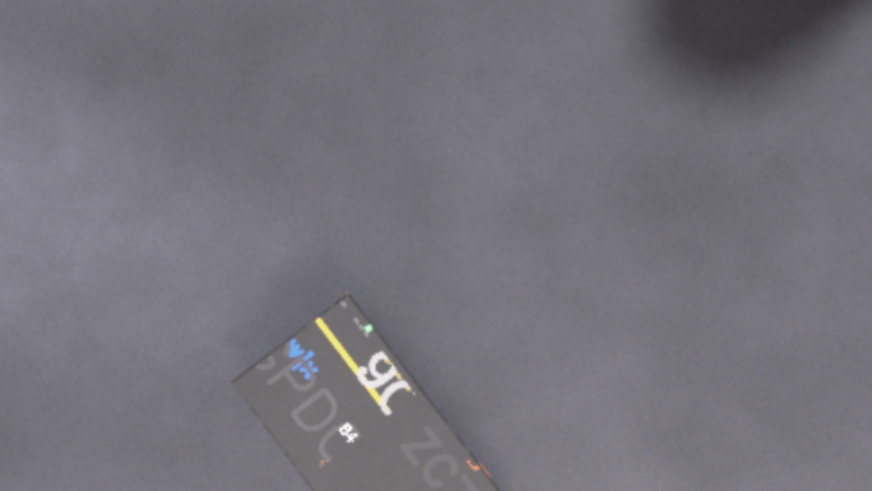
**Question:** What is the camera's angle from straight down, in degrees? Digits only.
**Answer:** 9

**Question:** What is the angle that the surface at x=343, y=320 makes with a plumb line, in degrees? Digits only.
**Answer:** 90

